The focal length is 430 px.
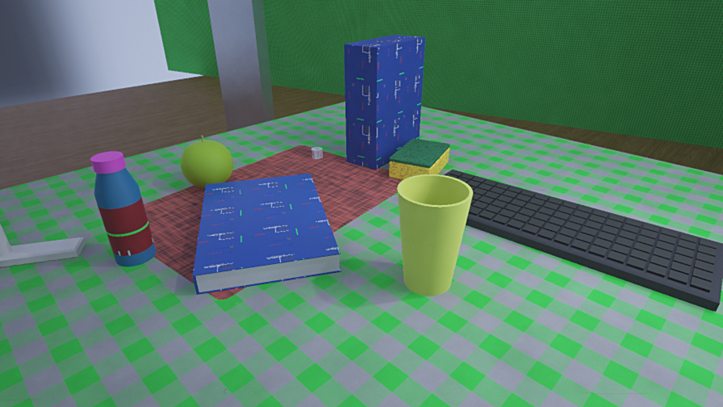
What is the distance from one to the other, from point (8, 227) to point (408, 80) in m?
0.621

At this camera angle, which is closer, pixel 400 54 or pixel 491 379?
pixel 491 379

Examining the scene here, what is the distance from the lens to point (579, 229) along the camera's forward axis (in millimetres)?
531

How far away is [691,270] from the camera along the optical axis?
0.457 m

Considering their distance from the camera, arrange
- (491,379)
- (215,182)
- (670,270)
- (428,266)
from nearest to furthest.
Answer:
(491,379) < (428,266) < (670,270) < (215,182)

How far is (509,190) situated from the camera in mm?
624

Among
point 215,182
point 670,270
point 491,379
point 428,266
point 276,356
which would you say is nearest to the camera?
point 491,379

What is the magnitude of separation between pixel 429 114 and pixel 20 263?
82.0 cm

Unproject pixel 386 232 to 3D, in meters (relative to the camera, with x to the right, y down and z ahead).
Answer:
(0.032, 0.037, 0.554)

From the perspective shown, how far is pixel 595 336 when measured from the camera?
0.393m

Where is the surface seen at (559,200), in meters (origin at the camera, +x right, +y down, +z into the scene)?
(0.272, -0.004, 0.593)

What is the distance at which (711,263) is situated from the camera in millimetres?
463

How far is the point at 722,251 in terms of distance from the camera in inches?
19.19

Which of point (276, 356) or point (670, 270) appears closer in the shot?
point (276, 356)

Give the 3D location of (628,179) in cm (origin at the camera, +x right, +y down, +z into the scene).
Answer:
(43.0, -3.8, 69.4)

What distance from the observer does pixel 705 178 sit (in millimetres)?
698

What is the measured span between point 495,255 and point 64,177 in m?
0.688

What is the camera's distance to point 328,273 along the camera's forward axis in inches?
18.73

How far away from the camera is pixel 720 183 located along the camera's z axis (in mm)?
679

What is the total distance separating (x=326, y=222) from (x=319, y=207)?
0.137 feet

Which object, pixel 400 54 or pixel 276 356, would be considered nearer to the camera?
pixel 276 356

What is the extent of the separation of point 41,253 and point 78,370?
0.668 feet

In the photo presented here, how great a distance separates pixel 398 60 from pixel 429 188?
1.071 feet
